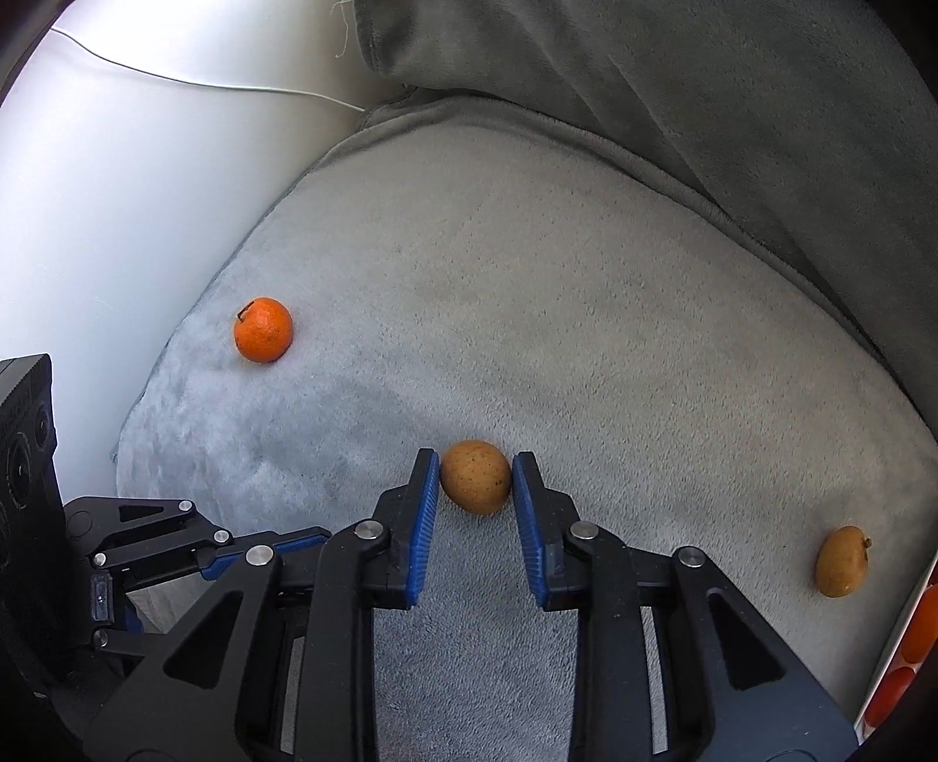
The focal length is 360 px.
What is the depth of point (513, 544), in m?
0.122
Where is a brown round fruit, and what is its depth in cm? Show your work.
Location: (475, 476)
Edge pixels: (476, 439), (476, 514)
Size in the image = 514 - 439 = 75 px
Real size ~ 2.6 cm
Depth = focal length * real size / size in the image = 360 * 2.6 / 75 = 12.5 cm
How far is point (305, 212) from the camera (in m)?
0.229
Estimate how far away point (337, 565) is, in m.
0.064
